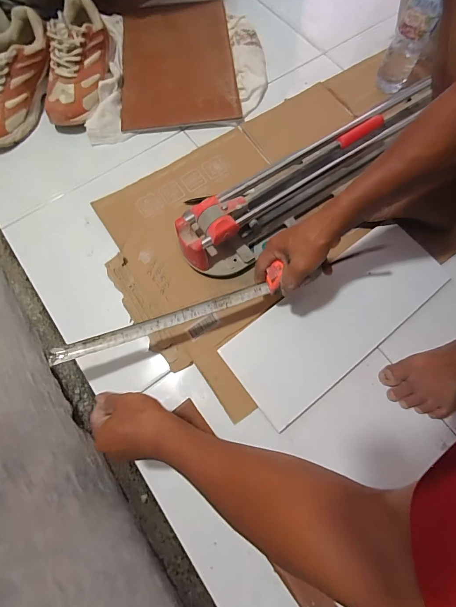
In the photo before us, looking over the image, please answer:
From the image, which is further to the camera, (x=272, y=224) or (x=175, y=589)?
(x=272, y=224)

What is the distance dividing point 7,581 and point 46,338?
0.397 meters

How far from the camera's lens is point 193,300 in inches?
22.63

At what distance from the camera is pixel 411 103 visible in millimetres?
660

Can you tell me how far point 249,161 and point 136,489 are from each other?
1.977 feet

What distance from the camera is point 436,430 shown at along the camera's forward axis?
0.504 m

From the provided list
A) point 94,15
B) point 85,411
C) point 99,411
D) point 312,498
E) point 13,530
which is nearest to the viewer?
point 312,498

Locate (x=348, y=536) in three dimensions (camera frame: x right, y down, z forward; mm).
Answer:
(75, 144, 218)

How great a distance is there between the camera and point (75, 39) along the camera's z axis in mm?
625

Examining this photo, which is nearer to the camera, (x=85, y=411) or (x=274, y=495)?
(x=274, y=495)

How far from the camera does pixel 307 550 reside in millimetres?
225

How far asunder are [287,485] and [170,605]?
31.5 cm

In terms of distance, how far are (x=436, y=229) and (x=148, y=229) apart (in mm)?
536

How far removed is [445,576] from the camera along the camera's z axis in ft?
0.604

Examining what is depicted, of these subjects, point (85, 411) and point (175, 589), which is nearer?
point (175, 589)

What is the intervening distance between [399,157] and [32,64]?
0.718m

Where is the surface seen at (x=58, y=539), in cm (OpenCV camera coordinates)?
(-15.6, 21.6, 33.3)

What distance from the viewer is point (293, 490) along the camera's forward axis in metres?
0.256

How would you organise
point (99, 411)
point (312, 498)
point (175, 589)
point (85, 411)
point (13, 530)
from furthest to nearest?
point (85, 411) > point (175, 589) > point (99, 411) > point (13, 530) > point (312, 498)

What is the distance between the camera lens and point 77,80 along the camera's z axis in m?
0.656

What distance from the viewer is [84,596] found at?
12.58 inches

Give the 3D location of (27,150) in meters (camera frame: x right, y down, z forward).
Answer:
(-0.415, -0.321, 0.684)

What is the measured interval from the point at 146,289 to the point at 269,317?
0.701 ft
